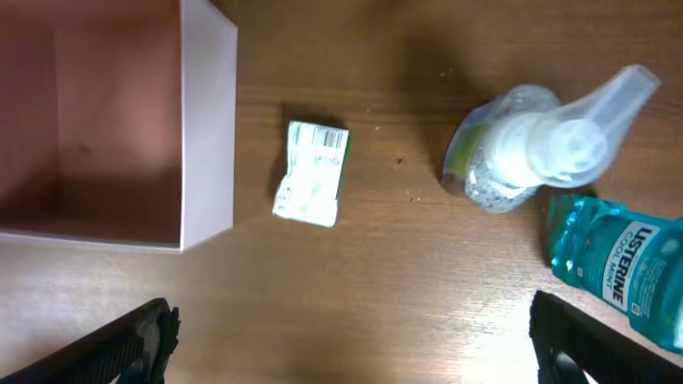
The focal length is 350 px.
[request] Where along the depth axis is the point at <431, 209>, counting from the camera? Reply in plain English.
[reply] Looking through the camera, the point at <431, 209> is about 0.32 m away.
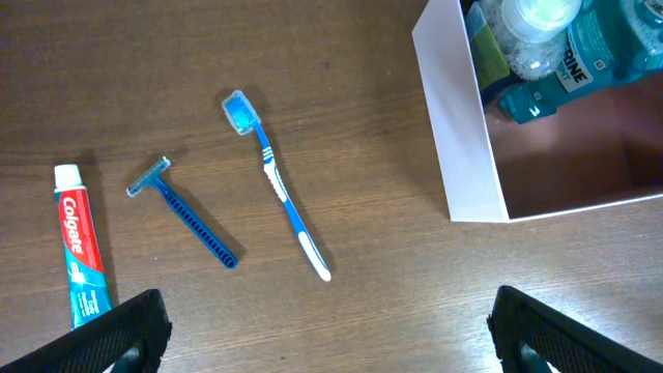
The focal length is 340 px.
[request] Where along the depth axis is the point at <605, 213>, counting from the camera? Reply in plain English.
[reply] Looking through the camera, the point at <605, 213> is about 0.33 m away.
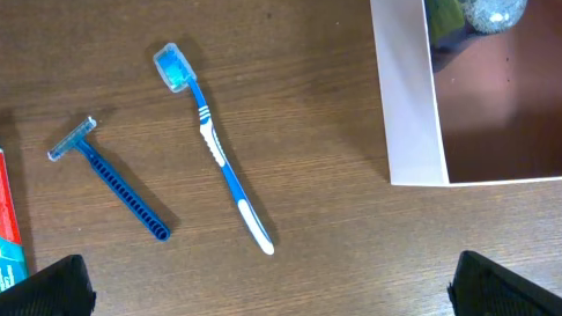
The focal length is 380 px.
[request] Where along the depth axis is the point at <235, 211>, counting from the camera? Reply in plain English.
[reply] Looking through the camera, the point at <235, 211> is about 0.31 m away.
